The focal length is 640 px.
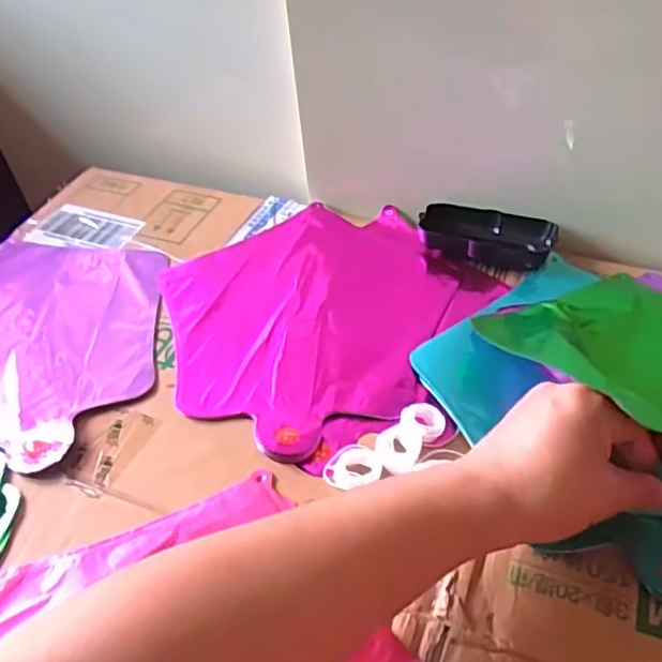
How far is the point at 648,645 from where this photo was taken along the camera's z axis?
319 mm

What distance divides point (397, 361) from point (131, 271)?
0.836 feet

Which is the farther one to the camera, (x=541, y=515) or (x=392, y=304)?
(x=392, y=304)

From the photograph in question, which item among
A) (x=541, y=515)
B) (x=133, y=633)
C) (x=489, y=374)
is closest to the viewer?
(x=133, y=633)

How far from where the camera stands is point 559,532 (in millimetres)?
305

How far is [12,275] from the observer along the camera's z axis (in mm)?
577

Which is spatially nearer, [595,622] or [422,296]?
[595,622]

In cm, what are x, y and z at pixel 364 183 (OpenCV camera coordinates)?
(3.6, -15.8, 68.5)

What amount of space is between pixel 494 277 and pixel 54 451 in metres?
0.35

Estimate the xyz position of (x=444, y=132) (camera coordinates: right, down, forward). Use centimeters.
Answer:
(12.8, -22.4, 71.9)

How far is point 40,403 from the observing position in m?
0.45

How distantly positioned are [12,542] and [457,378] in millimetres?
301

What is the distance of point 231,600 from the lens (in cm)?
22.3

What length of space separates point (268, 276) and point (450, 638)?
0.31 meters

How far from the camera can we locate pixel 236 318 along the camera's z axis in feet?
1.66

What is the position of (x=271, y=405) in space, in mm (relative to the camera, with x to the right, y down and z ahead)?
(-41, 51, 437)

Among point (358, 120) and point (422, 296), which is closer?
point (422, 296)

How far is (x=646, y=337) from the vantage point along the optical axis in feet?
1.47

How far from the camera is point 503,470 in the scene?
29.9cm

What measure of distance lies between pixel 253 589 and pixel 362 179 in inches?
20.67

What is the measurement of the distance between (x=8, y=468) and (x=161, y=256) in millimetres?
230

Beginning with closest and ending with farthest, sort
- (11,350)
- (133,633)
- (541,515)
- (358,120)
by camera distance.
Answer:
(133,633) → (541,515) → (11,350) → (358,120)

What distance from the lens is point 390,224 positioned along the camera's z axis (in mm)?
584
